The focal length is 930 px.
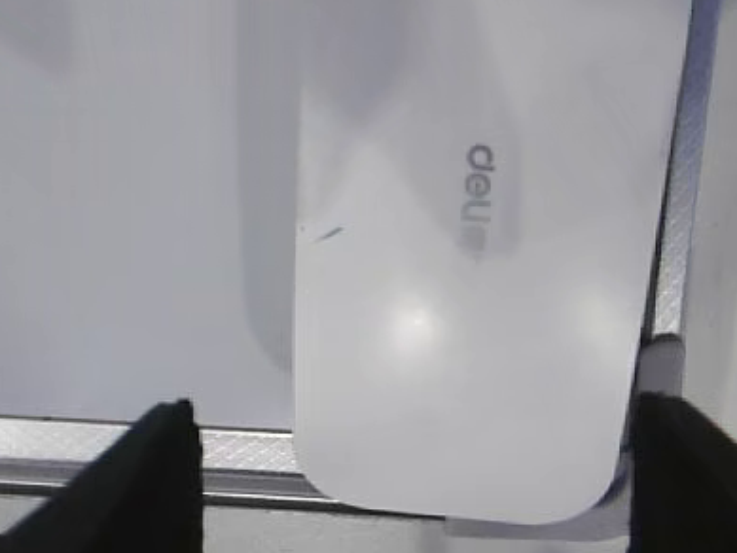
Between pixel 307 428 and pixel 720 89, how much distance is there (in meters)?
0.11

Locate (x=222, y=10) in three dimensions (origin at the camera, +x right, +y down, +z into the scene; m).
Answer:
(-0.029, -0.053, 0.186)

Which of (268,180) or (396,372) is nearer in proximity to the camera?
(396,372)

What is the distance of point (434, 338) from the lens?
0.539 feet

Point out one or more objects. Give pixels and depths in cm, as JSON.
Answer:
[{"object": "eraser", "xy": [491, 205], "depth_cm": 15.3}]

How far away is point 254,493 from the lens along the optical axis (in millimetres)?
210

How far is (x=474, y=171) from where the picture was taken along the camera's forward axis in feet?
0.50

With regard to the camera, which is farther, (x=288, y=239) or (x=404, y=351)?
(x=288, y=239)

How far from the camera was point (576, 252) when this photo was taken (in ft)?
0.51

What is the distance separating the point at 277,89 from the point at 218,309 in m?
0.05

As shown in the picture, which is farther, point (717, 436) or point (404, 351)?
point (404, 351)

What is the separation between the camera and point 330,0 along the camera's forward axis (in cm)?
14.8

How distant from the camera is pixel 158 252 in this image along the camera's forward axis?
0.20 m

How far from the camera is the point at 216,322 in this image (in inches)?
8.14

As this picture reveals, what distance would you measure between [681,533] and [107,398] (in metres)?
0.15

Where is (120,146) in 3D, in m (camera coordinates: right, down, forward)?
(-0.052, -0.027, 0.197)

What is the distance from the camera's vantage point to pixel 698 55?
176 mm

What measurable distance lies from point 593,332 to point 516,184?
0.100 feet
